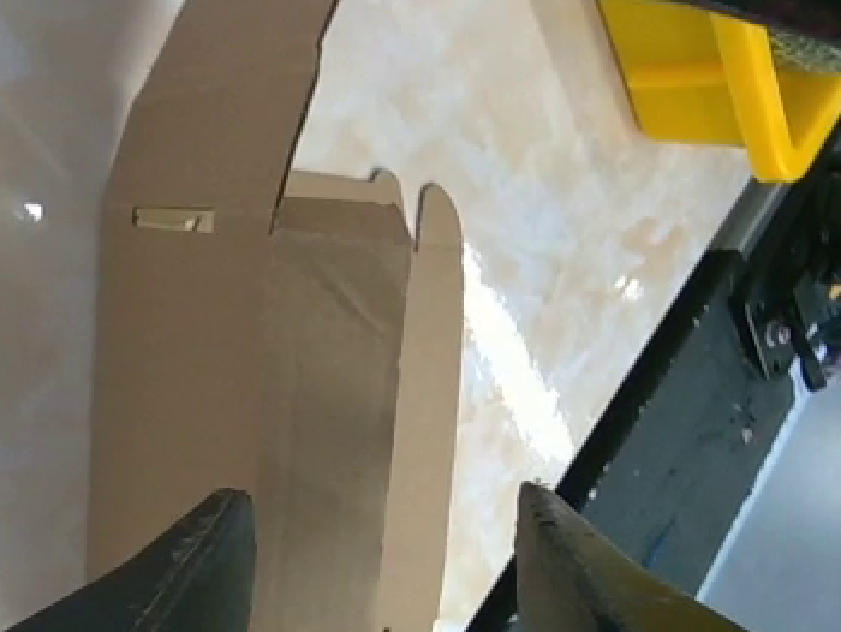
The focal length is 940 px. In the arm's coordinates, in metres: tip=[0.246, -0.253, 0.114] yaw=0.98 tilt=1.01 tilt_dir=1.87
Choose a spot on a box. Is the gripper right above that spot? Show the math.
Box: at (279, 335)
Going straight down, the gripper lands at: (312, 492)
Offset right in the picture ~ -0.005 m
Offset up in the picture ~ 0.027 m
Picture right, in the arm's axes = (cos(yaw), sin(yaw)) = (cos(0.98), sin(0.98)) = (0.557, 0.830)
Picture up, in the arm's axes = (-sin(yaw), cos(yaw)) = (-0.830, 0.557)
Move = offset right * picture right + offset up * picture up = -0.005 * (0.557, 0.830) + 0.027 * (-0.830, 0.557) = (-0.025, 0.011) m
Goal = tip + move = (0.246, -0.253) + (-0.025, 0.011) = (0.221, -0.242) m
Length of the move = sqrt((-0.025)**2 + 0.011**2) = 0.027 m
Lined up (within 0.02 m)? 0.027 >= 0.02, so no
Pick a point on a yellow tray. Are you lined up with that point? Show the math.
Yellow tray: at (707, 82)
Going straight down, the gripper lands at: (312, 492)
Offset right in the picture ~ 0.216 m
Offset up in the picture ~ 0.098 m
Picture right, in the arm's axes = (cos(yaw), sin(yaw)) = (cos(0.98), sin(0.98)) = (0.557, 0.830)
Picture up, in the arm's axes = (-sin(yaw), cos(yaw)) = (-0.830, 0.557)
Move = offset right * picture right + offset up * picture up = 0.216 * (0.557, 0.830) + 0.098 * (-0.830, 0.557) = (0.039, 0.234) m
Goal = tip + move = (0.246, -0.253) + (0.039, 0.234) = (0.285, -0.019) m
Length of the move = sqrt(0.039**2 + 0.234**2) = 0.237 m
Lined up (within 0.02 m)? 0.237 >= 0.02, so no
